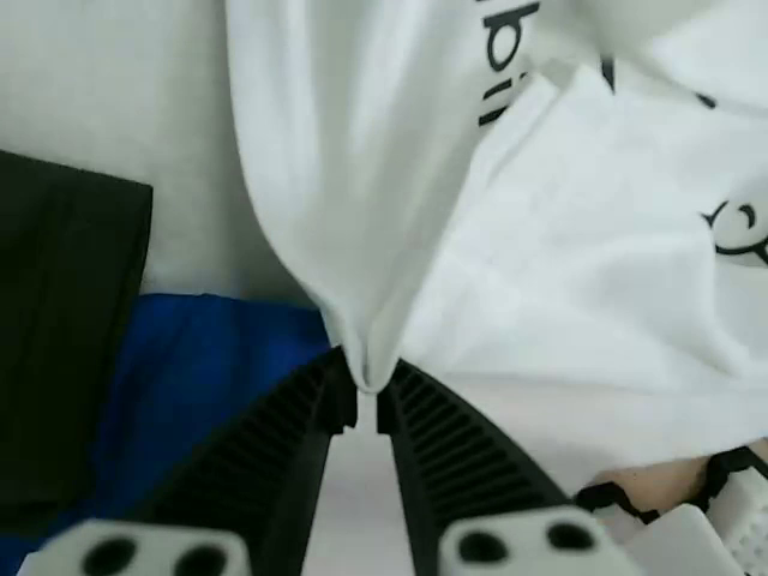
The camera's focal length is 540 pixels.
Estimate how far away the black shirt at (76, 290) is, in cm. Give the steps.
True size ≈ 8.1 cm
Edges: (76, 169), (76, 498)
Apparent size = 498 − 169 = 329 px
Depth = focal length × true size / apparent size = 540 × 8.1 / 329 = 13.3 cm
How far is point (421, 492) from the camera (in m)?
0.088
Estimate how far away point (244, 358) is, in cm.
14.8
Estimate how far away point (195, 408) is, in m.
0.146
